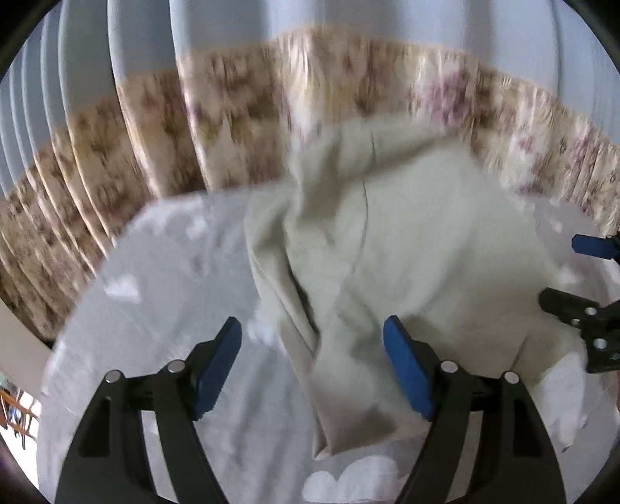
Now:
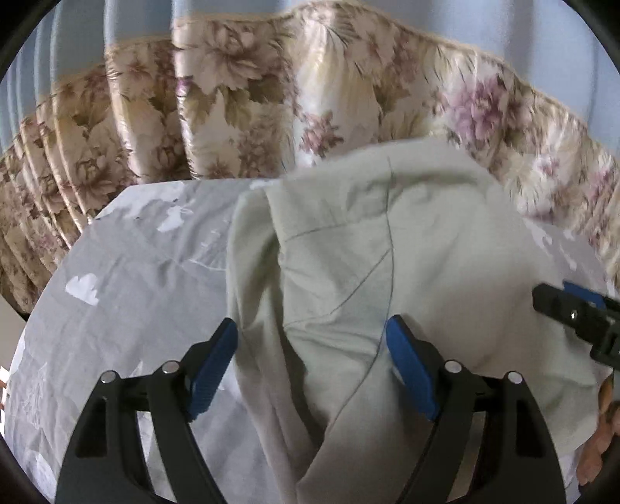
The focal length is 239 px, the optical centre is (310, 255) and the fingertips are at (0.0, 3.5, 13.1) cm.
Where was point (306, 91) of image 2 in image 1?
[297, 108]
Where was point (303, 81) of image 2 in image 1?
[293, 99]
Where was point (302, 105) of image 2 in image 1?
[295, 120]
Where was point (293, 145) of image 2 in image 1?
[292, 156]
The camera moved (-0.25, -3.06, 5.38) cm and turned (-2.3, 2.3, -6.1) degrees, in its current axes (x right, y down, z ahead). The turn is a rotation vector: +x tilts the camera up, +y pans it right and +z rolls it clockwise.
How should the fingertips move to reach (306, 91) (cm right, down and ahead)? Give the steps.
Same point in image 1: (297, 108)
Lens distortion: too large to triangulate
Estimated depth ≈ 23.8 cm
Right of the camera ≈ -0.5 cm
Down from the camera ≈ -19.6 cm
Offset = (right, down, depth) - fingertips = (-0.5, -19.6, 23.8) - (0.0, 3.5, 13.1) = (-0.5, -23.1, 10.7) cm
Is that point where the fingertips would close? no
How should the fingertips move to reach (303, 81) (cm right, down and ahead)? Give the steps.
Same point in image 1: (293, 99)
Lens distortion: too large to triangulate
Estimated depth ≈ 23.2 cm
Right of the camera ≈ -0.9 cm
Down from the camera ≈ -20.8 cm
Offset = (right, down, depth) - fingertips = (-0.9, -20.8, 23.2) - (0.0, 3.5, 13.1) = (-0.9, -24.3, 10.1) cm
Is that point where the fingertips would close? no
